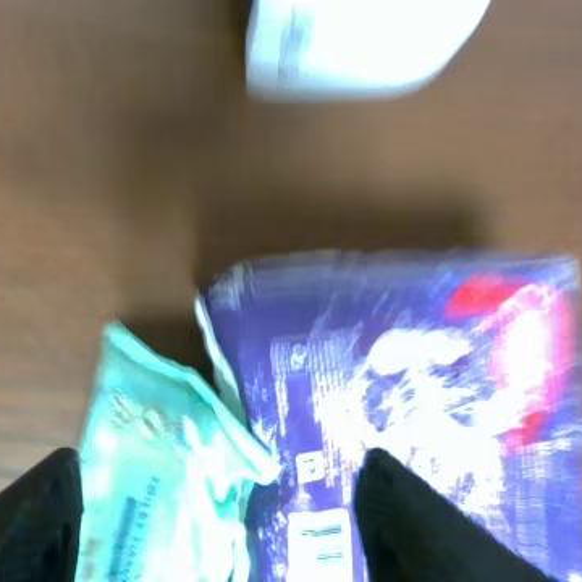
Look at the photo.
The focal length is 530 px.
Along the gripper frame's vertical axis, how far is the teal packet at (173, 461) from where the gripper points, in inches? Down by 2.3 in.
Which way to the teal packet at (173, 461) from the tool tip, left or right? Left.
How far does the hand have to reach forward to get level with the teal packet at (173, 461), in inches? 2.5 in.
